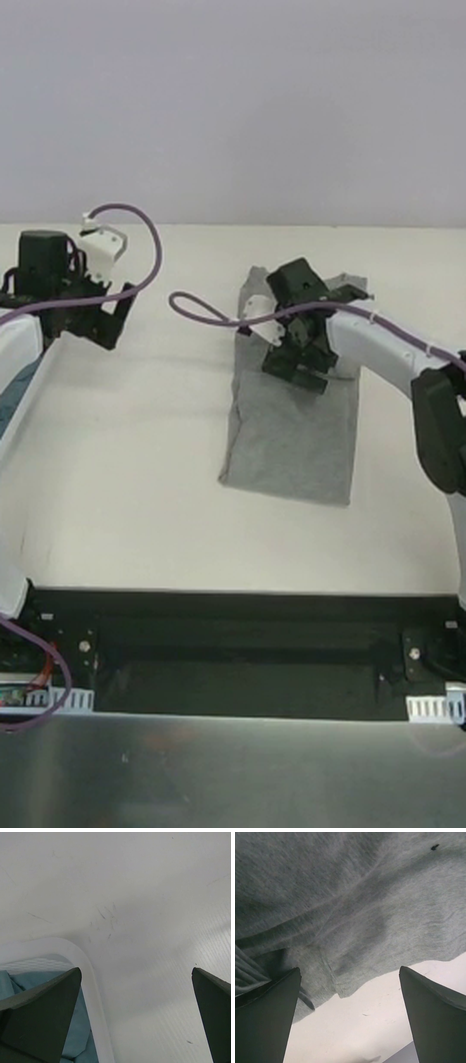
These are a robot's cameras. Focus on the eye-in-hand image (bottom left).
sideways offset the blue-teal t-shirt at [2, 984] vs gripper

Best guess: 13.7 centimeters left.

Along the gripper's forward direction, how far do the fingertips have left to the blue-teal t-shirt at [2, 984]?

About 1.3 centimeters, forward only.

